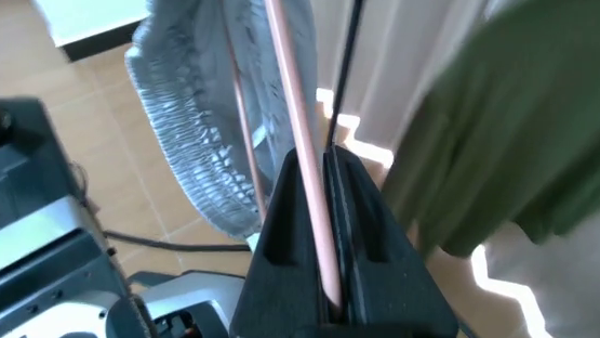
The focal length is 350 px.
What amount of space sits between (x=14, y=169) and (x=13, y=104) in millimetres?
113

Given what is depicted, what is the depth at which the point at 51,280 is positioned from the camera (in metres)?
0.382

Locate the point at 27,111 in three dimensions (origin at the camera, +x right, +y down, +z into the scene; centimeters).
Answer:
(-37.7, -8.0, 47.6)

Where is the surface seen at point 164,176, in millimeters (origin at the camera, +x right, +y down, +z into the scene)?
(-498, 26, 1289)

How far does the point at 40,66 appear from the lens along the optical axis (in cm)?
163.0

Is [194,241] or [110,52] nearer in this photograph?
[194,241]

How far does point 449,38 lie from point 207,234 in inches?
35.30

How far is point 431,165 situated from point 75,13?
5.660ft

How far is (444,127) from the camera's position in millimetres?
431

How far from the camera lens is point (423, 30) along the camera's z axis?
74.6cm

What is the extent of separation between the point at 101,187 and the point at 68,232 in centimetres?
99.3

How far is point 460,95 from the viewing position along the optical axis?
1.289ft

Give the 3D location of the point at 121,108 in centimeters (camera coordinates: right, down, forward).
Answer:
(-75.6, -25.5, 147.4)

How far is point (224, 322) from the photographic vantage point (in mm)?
770

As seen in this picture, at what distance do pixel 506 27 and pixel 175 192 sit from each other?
1.140m

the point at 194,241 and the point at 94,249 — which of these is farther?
the point at 194,241

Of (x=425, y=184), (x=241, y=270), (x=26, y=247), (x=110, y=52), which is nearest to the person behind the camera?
(x=26, y=247)

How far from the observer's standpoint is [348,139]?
125.2 cm

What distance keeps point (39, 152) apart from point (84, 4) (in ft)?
4.730

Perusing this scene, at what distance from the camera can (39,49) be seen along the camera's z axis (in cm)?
170.0

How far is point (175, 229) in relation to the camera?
1168mm

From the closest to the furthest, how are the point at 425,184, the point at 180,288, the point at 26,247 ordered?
the point at 26,247 → the point at 425,184 → the point at 180,288
